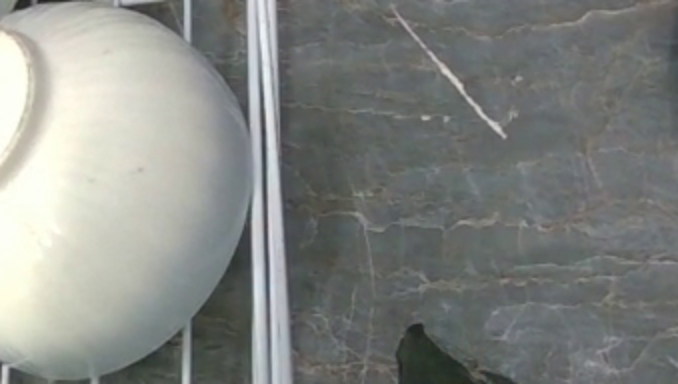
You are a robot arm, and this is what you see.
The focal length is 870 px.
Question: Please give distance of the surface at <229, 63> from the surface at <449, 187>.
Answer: 9.6 cm

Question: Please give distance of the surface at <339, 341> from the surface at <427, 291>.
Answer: 3.4 cm

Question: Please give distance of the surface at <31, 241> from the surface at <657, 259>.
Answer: 20.0 cm

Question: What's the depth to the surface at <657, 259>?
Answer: 30.2 cm

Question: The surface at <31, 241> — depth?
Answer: 21.2 cm

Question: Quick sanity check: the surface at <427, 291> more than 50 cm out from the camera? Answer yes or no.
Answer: no

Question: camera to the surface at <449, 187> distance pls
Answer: 31.4 cm

